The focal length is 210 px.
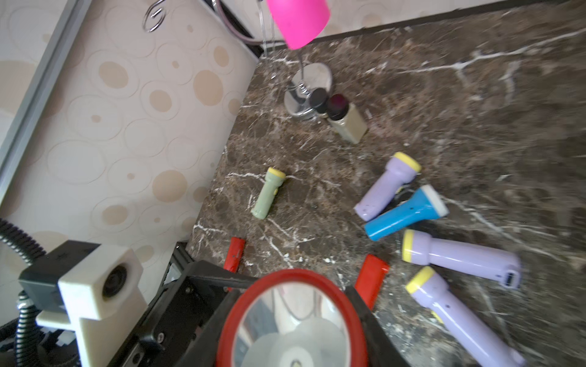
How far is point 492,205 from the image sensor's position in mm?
288

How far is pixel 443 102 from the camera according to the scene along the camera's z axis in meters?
0.357

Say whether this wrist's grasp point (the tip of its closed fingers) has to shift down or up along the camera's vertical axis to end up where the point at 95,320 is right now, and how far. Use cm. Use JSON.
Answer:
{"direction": "down", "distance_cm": 3.0}

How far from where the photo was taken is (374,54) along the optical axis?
18.17 inches

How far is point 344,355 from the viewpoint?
0.216 feet

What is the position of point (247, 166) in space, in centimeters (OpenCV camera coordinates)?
(-13.6, -4.6, 62.7)

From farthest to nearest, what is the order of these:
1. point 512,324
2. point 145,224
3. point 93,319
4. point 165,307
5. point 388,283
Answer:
1. point 145,224
2. point 388,283
3. point 512,324
4. point 165,307
5. point 93,319

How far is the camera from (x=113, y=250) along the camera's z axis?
132 millimetres

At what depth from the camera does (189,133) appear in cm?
68.4

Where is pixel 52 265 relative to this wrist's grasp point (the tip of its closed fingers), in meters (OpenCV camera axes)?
(-0.135, -0.007, 0.020)

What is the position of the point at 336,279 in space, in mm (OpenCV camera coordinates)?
(84, 171, 385)

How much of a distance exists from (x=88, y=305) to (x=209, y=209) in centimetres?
59.3

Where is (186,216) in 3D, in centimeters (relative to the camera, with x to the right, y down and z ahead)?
(-38.1, 11.7, 74.3)

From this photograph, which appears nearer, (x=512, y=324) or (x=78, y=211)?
(x=512, y=324)

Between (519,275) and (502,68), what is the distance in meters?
0.287

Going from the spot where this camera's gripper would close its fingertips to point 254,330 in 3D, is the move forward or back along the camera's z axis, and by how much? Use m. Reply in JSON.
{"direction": "back", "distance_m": 0.027}

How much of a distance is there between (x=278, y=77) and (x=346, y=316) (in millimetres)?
679

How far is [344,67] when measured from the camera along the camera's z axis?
0.503 m

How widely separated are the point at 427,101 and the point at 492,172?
15.2 centimetres

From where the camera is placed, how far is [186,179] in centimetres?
70.9

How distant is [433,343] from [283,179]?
0.378m

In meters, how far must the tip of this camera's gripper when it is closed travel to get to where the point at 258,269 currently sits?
0.438

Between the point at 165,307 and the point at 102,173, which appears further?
the point at 102,173

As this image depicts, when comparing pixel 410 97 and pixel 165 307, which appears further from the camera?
pixel 410 97

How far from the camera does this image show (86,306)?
4.49 inches

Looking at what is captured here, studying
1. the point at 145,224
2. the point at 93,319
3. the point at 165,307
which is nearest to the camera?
the point at 93,319

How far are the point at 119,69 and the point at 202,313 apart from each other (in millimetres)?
615
